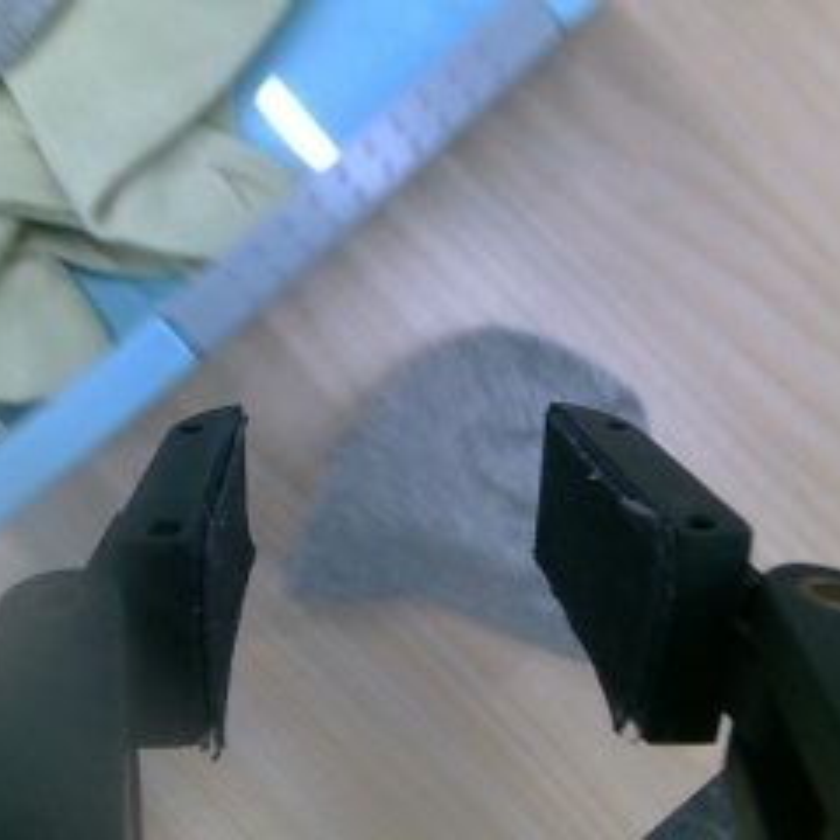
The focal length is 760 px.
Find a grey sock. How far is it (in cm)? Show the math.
Location: (463, 491)
Opposite edges: (437, 604), (510, 330)
Apparent span = √((510 − 437)² + (604 − 330)²) = 284 px
Actual span ≈ 7.8 cm
Distance from the camera = focal length × actual span / apparent span = 760 × 7.8 / 284 = 20.9 cm
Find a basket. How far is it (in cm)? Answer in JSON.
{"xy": [358, 211], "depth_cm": 12.3}
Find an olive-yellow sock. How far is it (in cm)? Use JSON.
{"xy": [43, 159], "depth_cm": 18.7}
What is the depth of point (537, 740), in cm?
21.3
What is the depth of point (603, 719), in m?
0.213
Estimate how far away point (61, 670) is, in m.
0.061
